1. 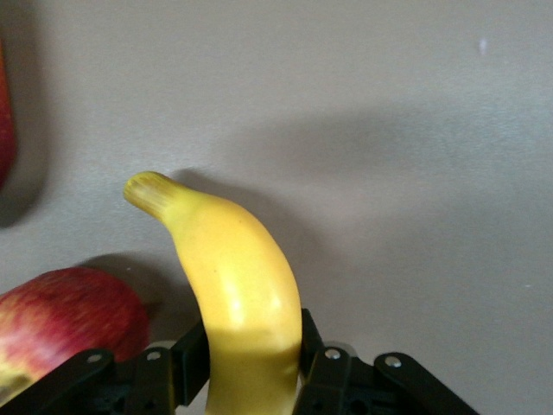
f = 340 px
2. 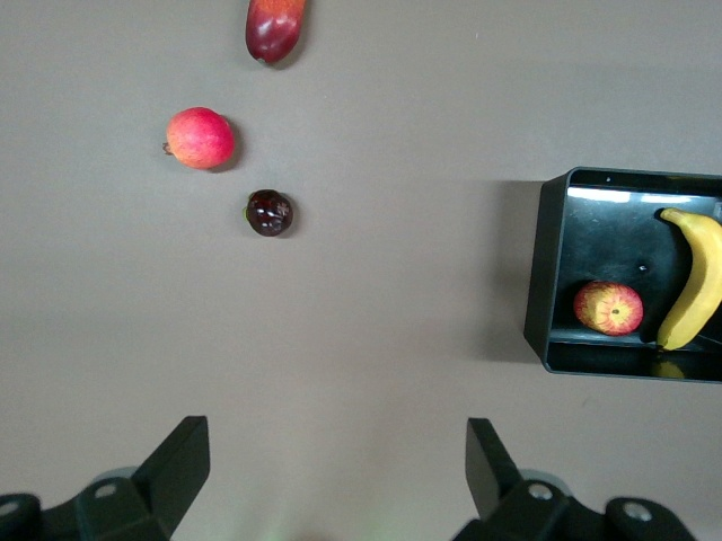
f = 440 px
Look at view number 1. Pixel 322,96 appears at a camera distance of 16.4 cm.
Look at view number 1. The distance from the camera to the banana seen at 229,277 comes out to 11.9 cm.
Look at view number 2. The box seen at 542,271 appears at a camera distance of 55.5 cm.
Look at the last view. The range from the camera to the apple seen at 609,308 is 54.4 cm.
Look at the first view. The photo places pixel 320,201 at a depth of 16.9 cm.
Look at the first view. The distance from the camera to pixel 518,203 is 16.8 cm.
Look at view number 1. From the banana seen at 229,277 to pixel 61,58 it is 14.0 cm.
